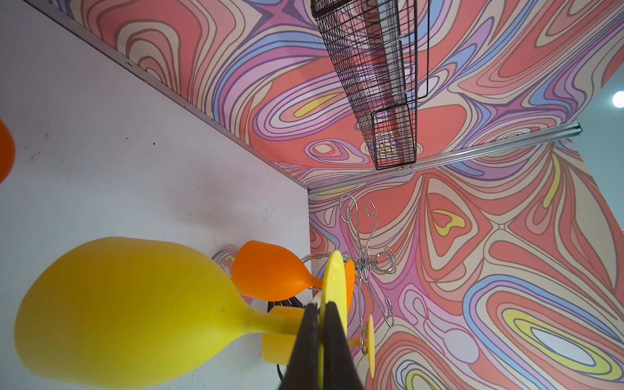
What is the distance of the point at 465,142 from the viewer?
0.776m

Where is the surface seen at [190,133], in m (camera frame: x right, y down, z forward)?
(-0.275, -0.130, 0.503)

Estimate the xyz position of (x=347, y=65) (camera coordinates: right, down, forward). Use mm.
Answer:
(80, -269, 487)

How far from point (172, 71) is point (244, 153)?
25.1 centimetres

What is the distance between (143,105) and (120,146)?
0.096 meters

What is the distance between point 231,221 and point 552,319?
917 millimetres

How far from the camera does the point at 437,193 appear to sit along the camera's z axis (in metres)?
0.829

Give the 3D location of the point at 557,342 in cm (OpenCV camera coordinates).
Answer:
(66.8, 37.6, 59.2)

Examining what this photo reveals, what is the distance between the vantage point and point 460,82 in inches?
21.62

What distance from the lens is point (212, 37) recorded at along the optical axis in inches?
16.10

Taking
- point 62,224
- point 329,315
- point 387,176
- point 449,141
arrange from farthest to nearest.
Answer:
1. point 387,176
2. point 449,141
3. point 62,224
4. point 329,315

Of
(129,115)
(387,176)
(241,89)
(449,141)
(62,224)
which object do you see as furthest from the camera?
(387,176)

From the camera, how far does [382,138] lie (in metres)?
0.722

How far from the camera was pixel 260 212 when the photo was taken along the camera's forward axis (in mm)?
679

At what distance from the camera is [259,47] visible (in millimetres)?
436

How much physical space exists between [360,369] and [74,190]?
2.980ft

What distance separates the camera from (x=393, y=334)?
2.526 ft

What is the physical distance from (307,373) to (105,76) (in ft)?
1.712

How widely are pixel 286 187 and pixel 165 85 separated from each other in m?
0.466

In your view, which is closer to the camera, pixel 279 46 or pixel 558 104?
pixel 279 46

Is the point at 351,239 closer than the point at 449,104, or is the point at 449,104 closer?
the point at 449,104

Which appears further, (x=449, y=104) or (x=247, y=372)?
(x=449, y=104)

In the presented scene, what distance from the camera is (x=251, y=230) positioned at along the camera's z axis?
0.630 metres
